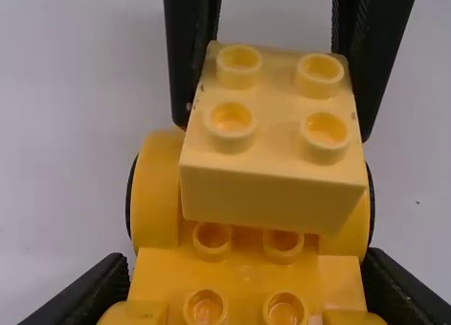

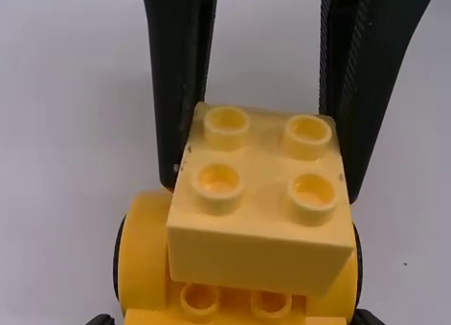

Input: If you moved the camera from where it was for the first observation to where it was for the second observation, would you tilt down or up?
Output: up
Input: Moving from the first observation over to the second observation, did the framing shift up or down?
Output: up
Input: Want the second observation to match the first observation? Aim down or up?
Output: down
